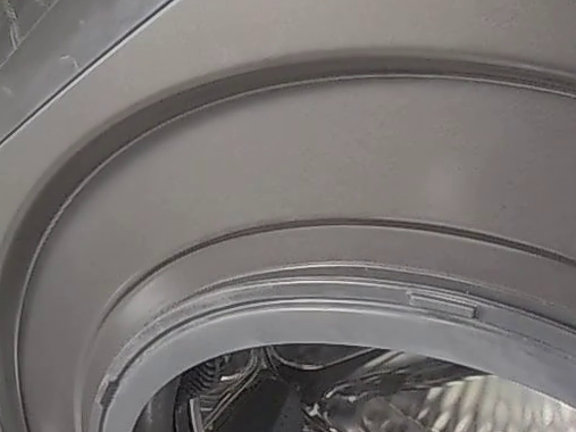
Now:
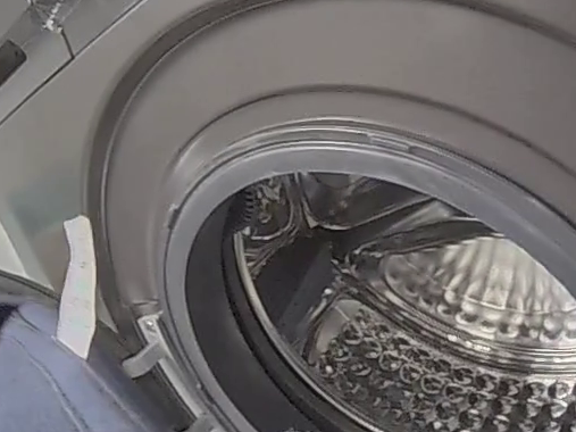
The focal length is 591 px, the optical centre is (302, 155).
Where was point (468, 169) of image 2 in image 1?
[562, 338]
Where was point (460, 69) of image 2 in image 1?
[556, 189]
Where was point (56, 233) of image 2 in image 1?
out of view
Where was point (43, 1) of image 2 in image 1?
out of view
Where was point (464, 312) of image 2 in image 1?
out of view
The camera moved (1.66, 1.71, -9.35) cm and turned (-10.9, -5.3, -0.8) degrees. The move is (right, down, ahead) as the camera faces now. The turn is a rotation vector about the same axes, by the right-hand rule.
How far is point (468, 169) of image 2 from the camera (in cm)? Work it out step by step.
Same point in image 1: (562, 338)
Lens distortion: too large to triangulate
Depth by eye ≈ 24.9 cm
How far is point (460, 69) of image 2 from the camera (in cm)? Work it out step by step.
Same point in image 1: (556, 189)
Lens distortion: too large to triangulate
Depth by eye ≈ 23.5 cm
